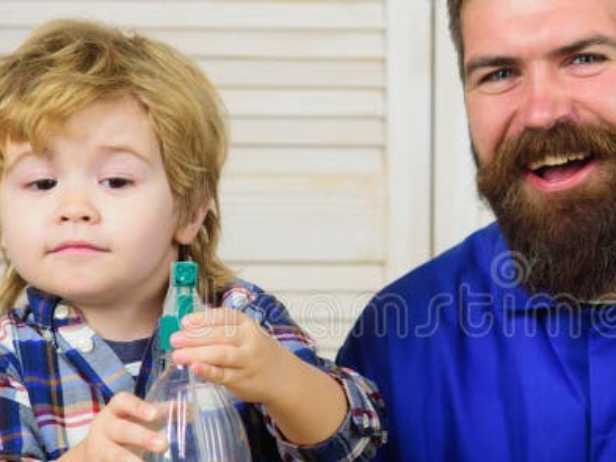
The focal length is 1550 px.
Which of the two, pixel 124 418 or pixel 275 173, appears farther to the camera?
pixel 275 173

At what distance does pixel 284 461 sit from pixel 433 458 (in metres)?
0.32

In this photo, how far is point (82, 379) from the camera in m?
1.35

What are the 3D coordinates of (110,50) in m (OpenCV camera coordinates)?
(-0.17, -0.16, 1.39)

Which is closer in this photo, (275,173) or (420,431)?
(420,431)

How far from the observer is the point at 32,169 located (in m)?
1.34

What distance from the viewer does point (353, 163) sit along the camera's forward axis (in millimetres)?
2558

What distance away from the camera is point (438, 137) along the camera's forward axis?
8.34 feet

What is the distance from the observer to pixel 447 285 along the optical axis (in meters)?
1.71

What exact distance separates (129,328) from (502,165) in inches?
17.6

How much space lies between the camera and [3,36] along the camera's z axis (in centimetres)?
259

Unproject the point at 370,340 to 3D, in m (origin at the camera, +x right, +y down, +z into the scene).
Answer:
(0.07, 0.12, 1.68)

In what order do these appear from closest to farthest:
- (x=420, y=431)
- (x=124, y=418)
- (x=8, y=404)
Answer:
(x=124, y=418)
(x=8, y=404)
(x=420, y=431)

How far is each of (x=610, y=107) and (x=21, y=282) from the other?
621 mm

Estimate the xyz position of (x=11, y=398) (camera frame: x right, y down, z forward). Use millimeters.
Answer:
(-250, 142, 1321)

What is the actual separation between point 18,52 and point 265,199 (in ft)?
3.75

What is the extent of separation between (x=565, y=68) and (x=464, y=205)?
36.7 inches

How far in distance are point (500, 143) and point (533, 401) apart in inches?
10.8

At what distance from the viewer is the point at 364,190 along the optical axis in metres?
2.56

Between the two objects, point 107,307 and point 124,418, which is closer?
point 124,418

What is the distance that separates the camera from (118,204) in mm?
1338

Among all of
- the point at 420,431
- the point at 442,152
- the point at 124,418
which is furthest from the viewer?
the point at 442,152

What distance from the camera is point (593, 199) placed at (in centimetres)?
161
